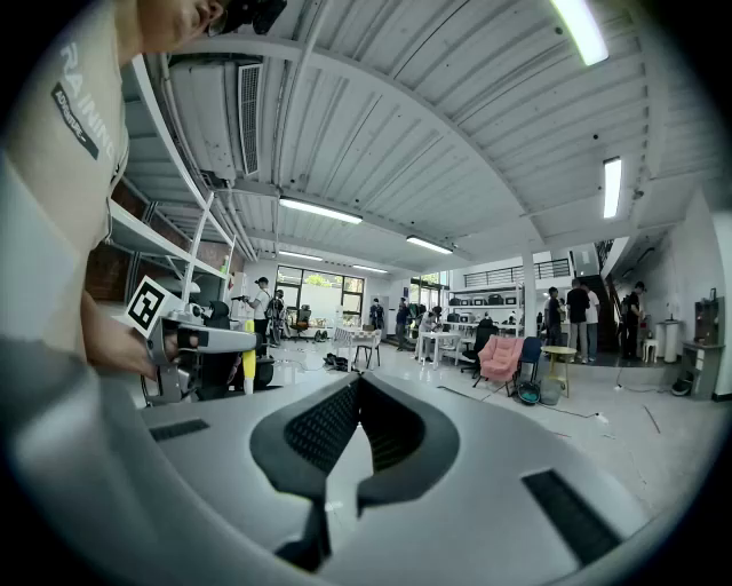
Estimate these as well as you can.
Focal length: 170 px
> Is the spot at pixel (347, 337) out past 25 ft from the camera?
no
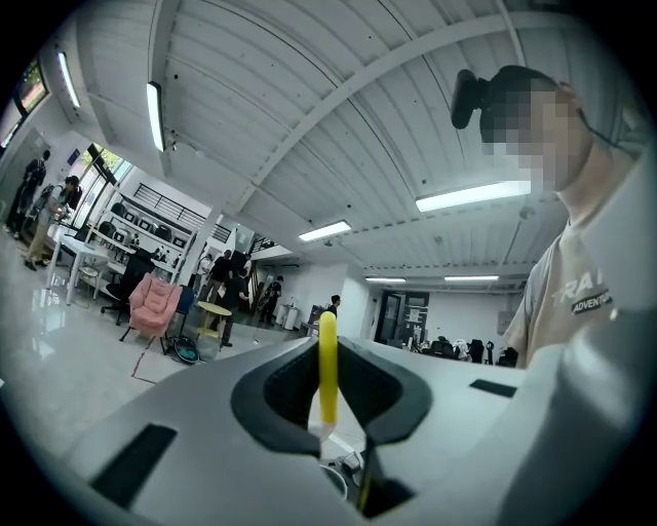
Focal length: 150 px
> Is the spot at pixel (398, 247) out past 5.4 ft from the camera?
yes
